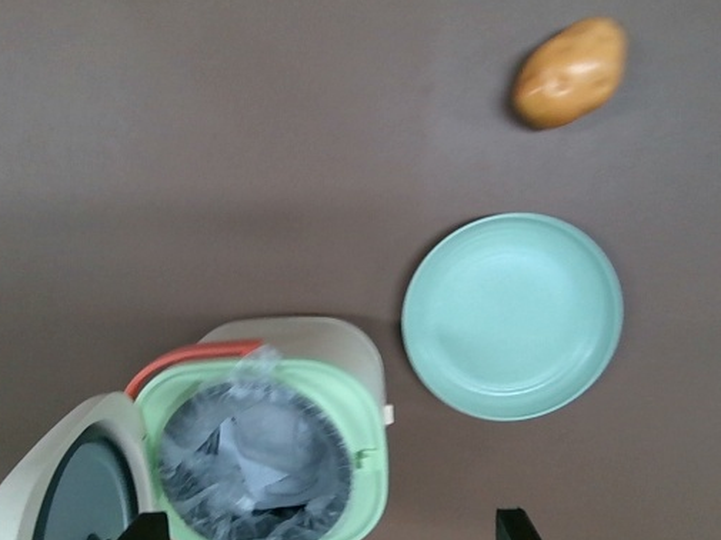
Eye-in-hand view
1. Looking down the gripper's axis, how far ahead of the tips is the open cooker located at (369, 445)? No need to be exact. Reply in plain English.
Along where the gripper points, the separation between its tips and the open cooker located at (369, 445) is 22 cm.
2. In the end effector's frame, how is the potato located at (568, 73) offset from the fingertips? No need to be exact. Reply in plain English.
In the end effector's own frame, reaching the potato located at (568, 73) takes a move of 16 cm to the right, 21 cm up and 30 cm forward.
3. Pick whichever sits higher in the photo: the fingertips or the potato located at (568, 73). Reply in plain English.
The potato located at (568, 73) is higher in the photo.
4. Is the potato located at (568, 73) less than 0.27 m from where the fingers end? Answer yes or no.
No
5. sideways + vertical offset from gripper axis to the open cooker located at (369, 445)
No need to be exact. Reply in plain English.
To line the gripper up with the open cooker located at (369, 445) in its own frame, it should move 1 cm to the right and 7 cm down.
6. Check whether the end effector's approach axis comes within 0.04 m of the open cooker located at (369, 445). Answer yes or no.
No
